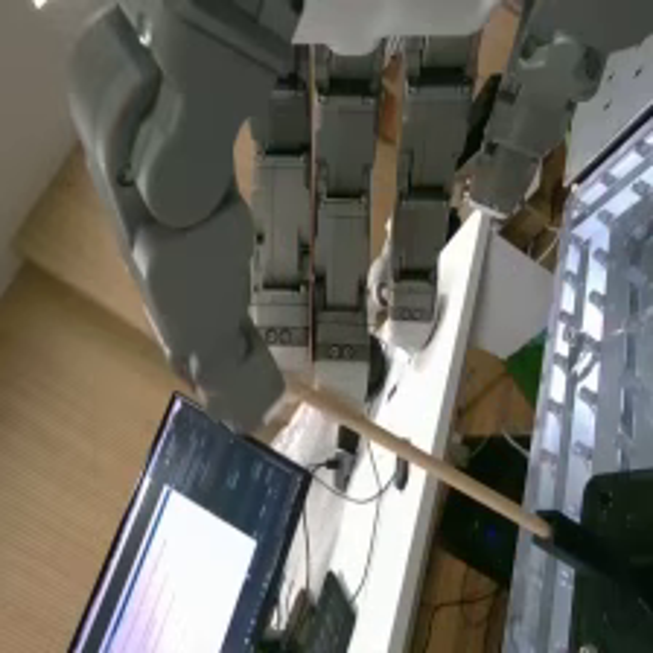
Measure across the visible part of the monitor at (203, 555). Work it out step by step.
Real size ≈ 32.2 cm
Edge pixels: (123, 522), (277, 585)
Apparent size = √((277 - 123)² + (585 - 522)²) = 166 px
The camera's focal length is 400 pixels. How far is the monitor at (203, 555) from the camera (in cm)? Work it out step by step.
Depth = focal length · real size / apparent size = 400 · 32.2 / 166 = 77.6 cm
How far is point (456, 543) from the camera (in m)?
0.85
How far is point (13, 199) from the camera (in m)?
2.24
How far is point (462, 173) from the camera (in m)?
2.48
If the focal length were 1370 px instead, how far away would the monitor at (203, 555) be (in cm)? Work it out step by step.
Depth = focal length · real size / apparent size = 1370 · 32.2 / 166 = 265.7 cm
